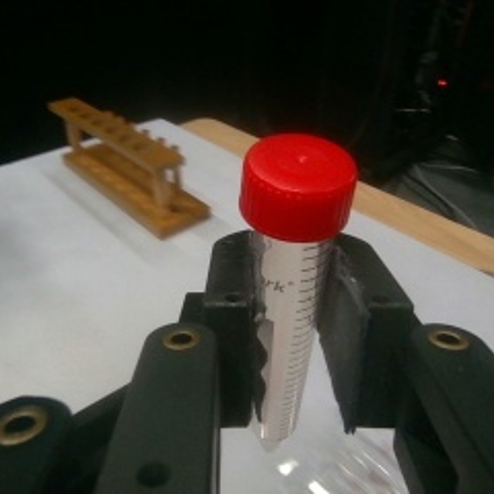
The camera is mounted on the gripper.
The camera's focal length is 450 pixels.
how wide would u say the red cap is
Use centimeters. Round it. Format: JSON
Answer: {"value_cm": 2}
If I'm looking through this camera, how far away is the red cap, in centimeters? Round it. Format: JSON
Answer: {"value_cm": 8}
